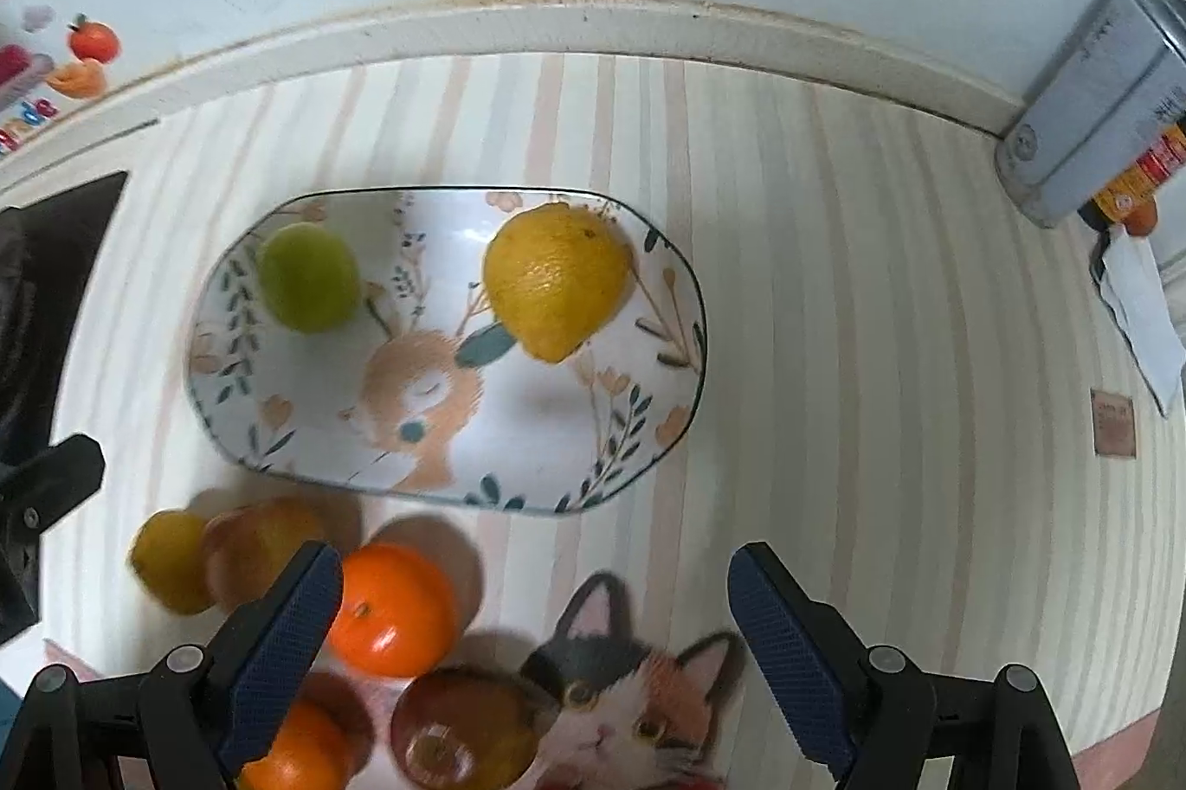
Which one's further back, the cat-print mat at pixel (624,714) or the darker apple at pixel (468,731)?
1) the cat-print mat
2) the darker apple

1) the cat-print mat

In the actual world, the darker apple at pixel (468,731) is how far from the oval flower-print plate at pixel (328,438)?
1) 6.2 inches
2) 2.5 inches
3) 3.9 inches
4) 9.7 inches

1) 6.2 inches

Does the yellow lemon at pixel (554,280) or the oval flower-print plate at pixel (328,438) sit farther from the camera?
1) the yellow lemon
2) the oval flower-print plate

2) the oval flower-print plate

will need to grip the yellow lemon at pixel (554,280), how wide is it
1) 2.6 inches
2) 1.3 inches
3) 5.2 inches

1) 2.6 inches

